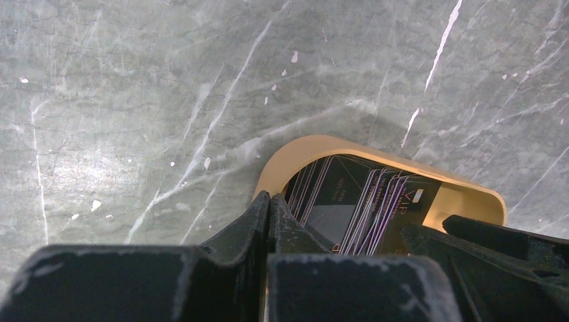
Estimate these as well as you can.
Operator: Please compare the surface at [68, 189] and the surface at [446, 35] and say which is nearer to the camera. Return JSON.
Robot: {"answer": "surface at [68, 189]"}
Operator: Between the surface at [68, 189] and the surface at [141, 35], what's the distance? Report lengths in inches. Return JSON.
Robot: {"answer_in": 3.7}
Operator: What's the depth to the surface at [123, 100]? Report lengths in inches. Return JSON.
Robot: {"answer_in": 6.0}
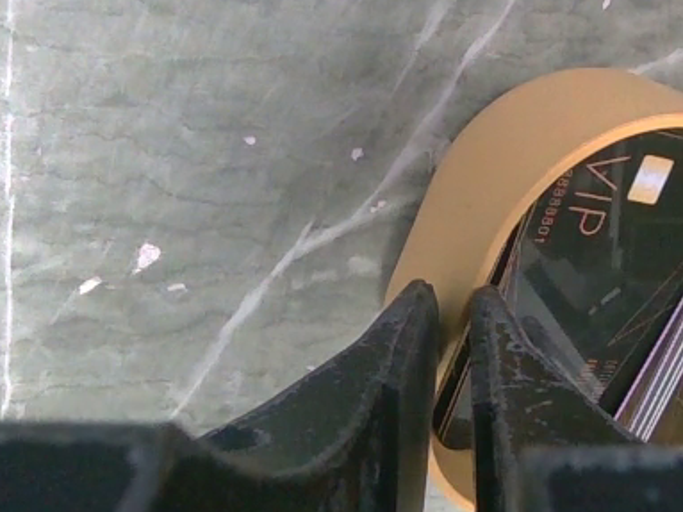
Operator: Please compare the surface at [4, 91] and the surface at [680, 314] and say which is nearer to the camera. Return JSON.
Robot: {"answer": "surface at [4, 91]"}
Operator: Between the surface at [257, 168] and the surface at [680, 314], what's the distance? Report lengths in inches. Return JSON.
Robot: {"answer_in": 4.3}
Operator: What's the depth to the surface at [257, 168]? Report lengths in inches. Return JSON.
Robot: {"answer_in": 6.6}
